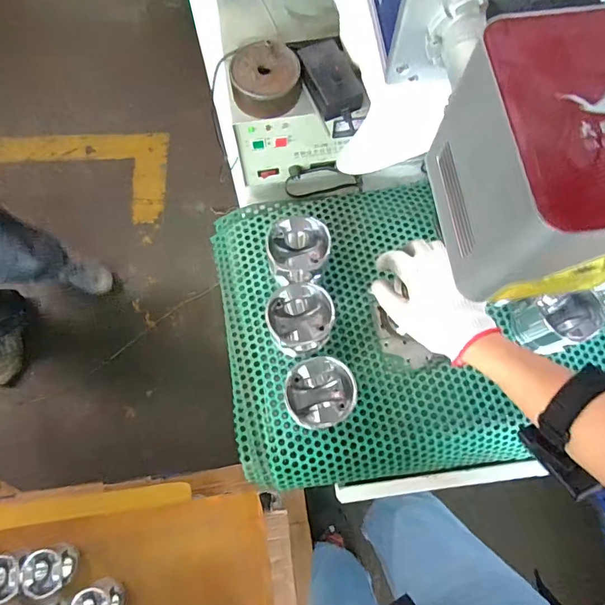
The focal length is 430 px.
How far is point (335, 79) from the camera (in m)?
0.494
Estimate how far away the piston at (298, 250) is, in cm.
55.8
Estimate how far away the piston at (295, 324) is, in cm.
53.4
